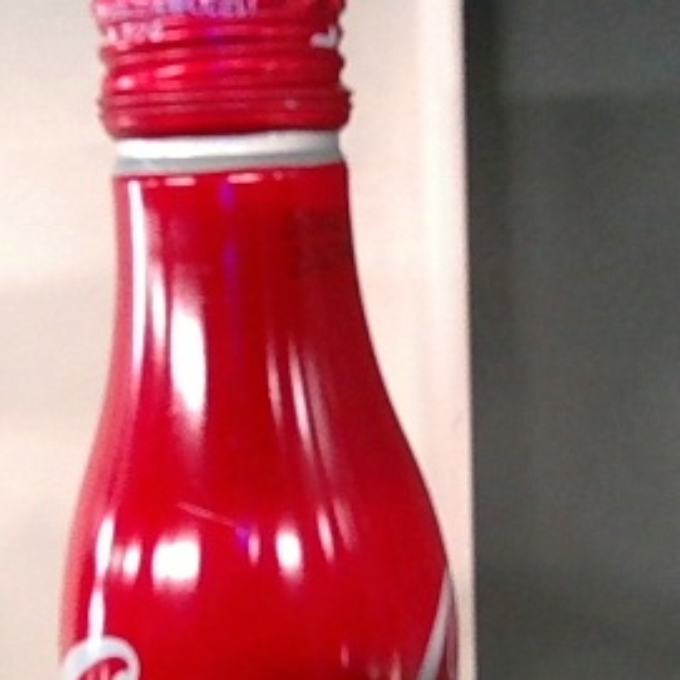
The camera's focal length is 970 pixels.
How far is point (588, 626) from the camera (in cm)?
22.6
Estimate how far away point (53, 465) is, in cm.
23.5
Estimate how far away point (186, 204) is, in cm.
10.1
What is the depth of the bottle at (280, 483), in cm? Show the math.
Physical span ≈ 3.9 cm
Opposite edges: (84, 483), (422, 483)
Span in the image = 422 - 84 = 338 px
Depth = focal length · physical span / span in the image = 970 · 3.9 / 338 = 11.2 cm
